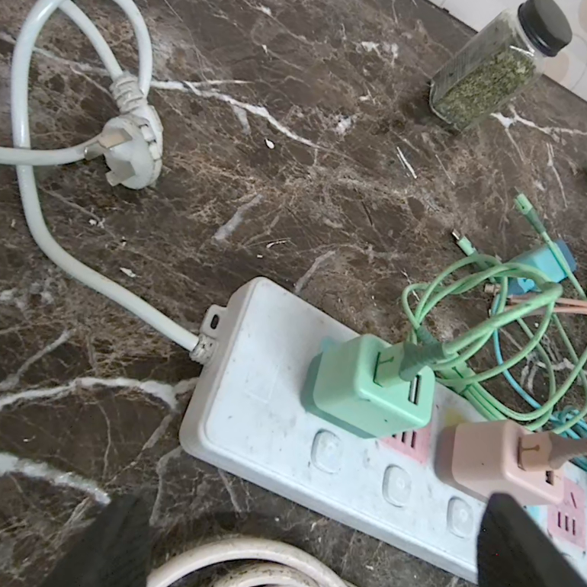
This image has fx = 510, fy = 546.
(1) Let's figure out how wide the spice jar is. In cm, please. A rough figure will do. Leave out the unit.
Solution: 5
